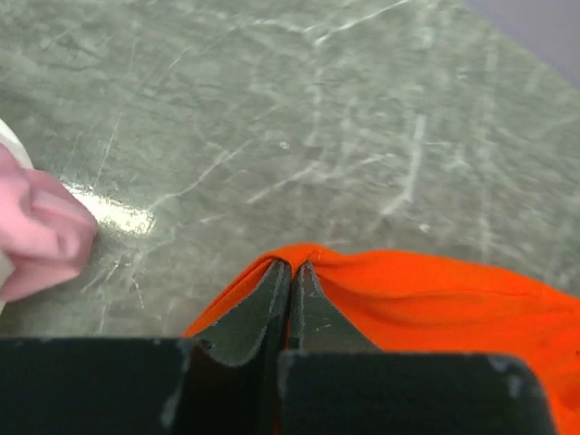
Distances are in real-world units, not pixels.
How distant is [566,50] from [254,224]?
46.9cm

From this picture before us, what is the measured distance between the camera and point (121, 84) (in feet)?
1.169

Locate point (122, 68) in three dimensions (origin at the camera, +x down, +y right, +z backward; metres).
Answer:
(-0.124, -0.138, -0.358)

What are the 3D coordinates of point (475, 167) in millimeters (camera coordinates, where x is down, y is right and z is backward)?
(-59, 220, -491)

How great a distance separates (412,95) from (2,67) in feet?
1.242

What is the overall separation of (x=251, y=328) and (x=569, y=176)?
61.2cm

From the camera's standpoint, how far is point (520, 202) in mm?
514

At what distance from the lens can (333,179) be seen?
0.420 metres

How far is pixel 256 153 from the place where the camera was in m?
0.394

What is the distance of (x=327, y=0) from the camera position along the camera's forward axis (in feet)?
1.439

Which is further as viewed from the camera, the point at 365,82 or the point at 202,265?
the point at 365,82

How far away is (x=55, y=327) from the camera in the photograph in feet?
1.057

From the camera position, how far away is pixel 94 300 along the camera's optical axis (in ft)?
1.094

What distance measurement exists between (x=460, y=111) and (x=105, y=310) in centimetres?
42.5

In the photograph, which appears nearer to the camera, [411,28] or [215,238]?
[215,238]

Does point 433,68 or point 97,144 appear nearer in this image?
point 97,144

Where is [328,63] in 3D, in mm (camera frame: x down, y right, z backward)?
(-156, 40, -431)

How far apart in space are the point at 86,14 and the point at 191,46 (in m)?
0.084

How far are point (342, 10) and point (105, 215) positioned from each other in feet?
1.024

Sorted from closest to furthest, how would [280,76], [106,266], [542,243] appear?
[106,266] < [280,76] < [542,243]

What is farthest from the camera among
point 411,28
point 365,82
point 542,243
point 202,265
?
point 542,243

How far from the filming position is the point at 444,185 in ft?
1.546

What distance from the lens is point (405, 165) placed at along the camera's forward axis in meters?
0.454
